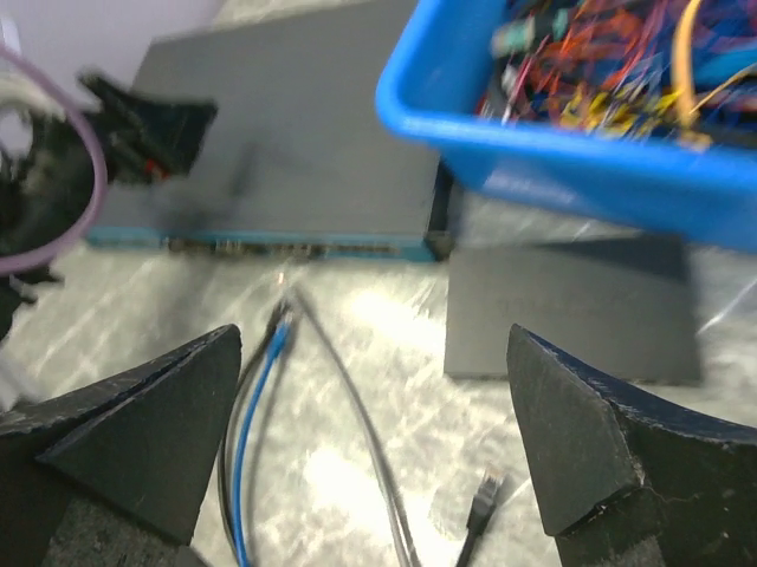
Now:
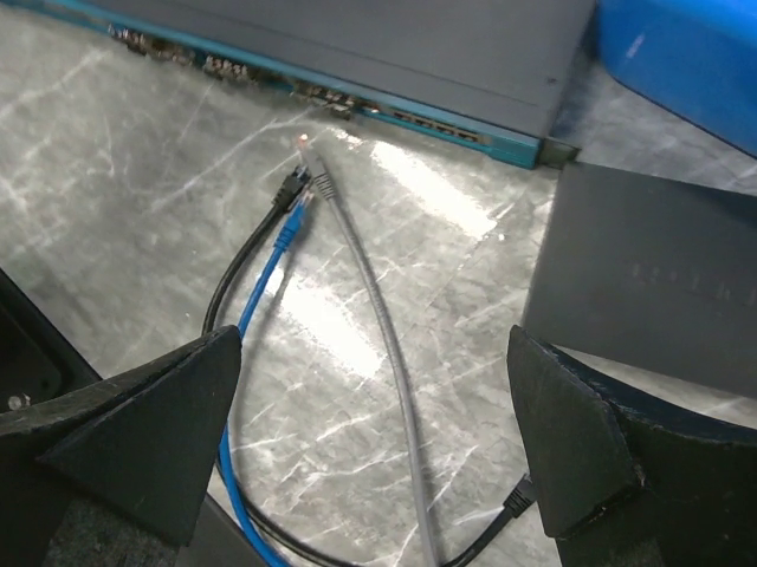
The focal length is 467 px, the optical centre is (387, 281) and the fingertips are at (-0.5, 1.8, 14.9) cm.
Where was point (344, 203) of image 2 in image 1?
[315, 316]
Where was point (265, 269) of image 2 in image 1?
[262, 374]
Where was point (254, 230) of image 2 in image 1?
[254, 349]
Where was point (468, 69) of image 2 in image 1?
[373, 206]
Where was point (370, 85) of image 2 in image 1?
[316, 230]
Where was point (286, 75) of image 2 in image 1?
[266, 242]
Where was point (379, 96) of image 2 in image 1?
[324, 236]
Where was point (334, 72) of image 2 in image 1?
[293, 229]
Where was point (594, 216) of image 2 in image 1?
[476, 279]
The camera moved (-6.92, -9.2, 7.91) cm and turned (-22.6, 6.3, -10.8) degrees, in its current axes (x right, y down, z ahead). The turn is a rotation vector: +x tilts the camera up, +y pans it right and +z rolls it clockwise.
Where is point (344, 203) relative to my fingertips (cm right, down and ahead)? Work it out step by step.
In image 1: (315, 316)
Lens distortion: small
Corrected for the turn = (315, 316) rotated by (22.6, -6.3, 10.8) degrees = (268, 105)
Parallax in y = 105 - 203 = -98 px
Pixels from centre = 105 - 281 = -176 px
Depth = (focal length * move down - pixels from centre * move ahead) / parallax = (467 * (-9.2) - (-176) * 7.91) / (-98) = (-4296.4 - (-1392.16)) / (-98) = -2904.24 / (-98) = 29.6 cm
Right of the camera = (x - centre x) * depth / focal length = (344 - 387) * 29.6 / 467 = -2.7 cm
Down from the camera = (y - centre y) * depth / focal length = (203 - 281) * 29.6 / 467 = -4.9 cm
From the fingertips = (right, down, depth) - fingertips = (-2.7, -4.9, 29.6) - (-0.5, 1.8, 14.9) = (-2.2, -6.7, 14.7) cm
Is that point where the fingertips would close? no
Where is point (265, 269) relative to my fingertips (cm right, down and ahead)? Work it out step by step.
In image 1: (262, 374)
Lens distortion: small
Corrected for the turn = (262, 374) rotated by (22.6, -6.3, 10.8) degrees = (205, 157)
Parallax in y = 157 - 269 = -112 px
Pixels from centre = 157 - 281 = -124 px
Depth = (focal length * move down - pixels from centre * move ahead) / parallax = (467 * (-9.2) - (-124) * 7.91) / (-112) = (-4296.4 - (-980.84)) / (-112) = -3315.56 / (-112) = 29.6 cm
Right of the camera = (x - centre x) * depth / focal length = (265 - 387) * 29.6 / 467 = -7.7 cm
Down from the camera = (y - centre y) * depth / focal length = (269 - 281) * 29.6 / 467 = -0.8 cm
From the fingertips = (right, down, depth) - fingertips = (-7.7, -0.8, 29.6) - (-0.5, 1.8, 14.9) = (-7.2, -2.6, 14.7) cm
Is that point where the fingertips would close? no
